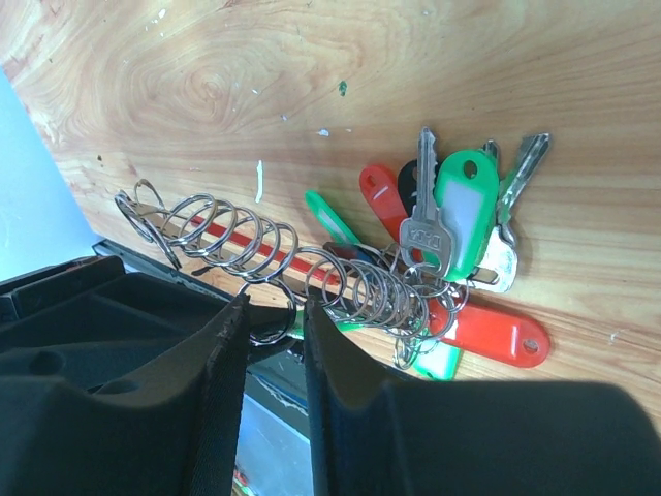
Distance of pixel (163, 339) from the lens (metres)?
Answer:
0.143 m
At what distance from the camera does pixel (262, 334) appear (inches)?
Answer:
6.0 in
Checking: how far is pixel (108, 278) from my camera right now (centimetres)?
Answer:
18.0 cm
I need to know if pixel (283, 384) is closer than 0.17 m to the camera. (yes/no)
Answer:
no
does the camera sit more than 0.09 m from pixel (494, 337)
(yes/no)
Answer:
yes
